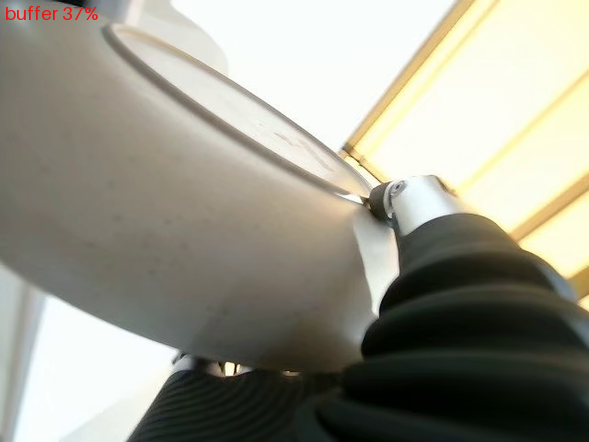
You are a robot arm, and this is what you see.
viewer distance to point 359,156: 28.1 inches
